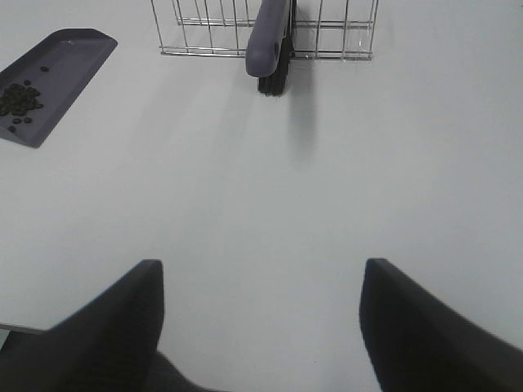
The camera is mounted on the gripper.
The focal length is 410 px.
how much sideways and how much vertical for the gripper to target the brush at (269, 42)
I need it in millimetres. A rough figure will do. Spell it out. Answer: Right by thirteen millimetres and up by fifty-eight millimetres.
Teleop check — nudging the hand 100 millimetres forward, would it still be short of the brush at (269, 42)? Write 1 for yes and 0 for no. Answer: 1
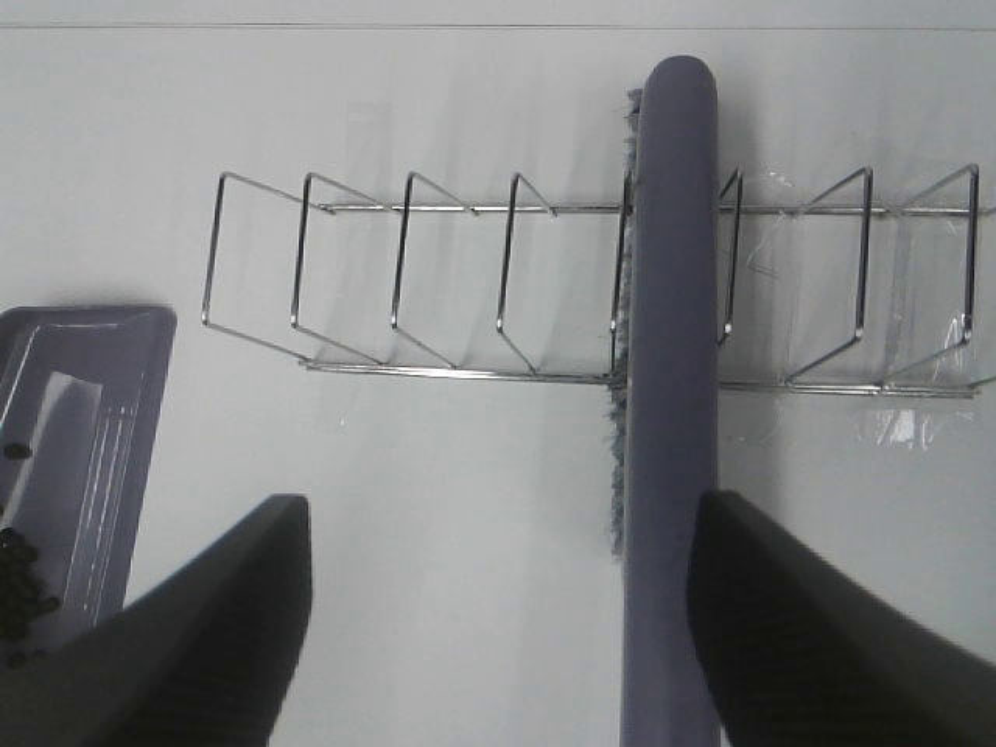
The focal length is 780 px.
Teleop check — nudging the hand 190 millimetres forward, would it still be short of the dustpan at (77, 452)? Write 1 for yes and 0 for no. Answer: 1
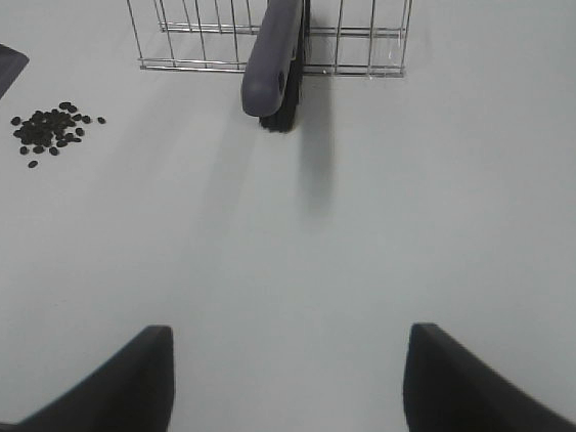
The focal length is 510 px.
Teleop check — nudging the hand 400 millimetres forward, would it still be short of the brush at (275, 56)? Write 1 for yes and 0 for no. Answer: 0
